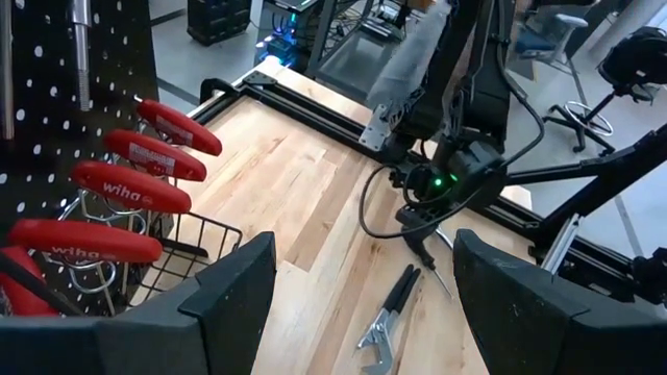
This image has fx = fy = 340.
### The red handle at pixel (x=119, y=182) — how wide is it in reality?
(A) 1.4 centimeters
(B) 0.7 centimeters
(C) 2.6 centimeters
C

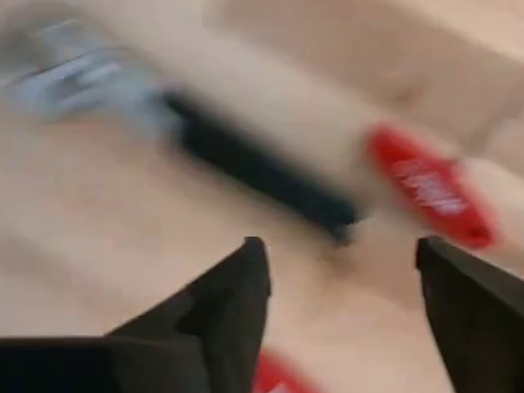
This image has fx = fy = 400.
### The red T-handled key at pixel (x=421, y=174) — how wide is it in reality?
2.6 centimeters

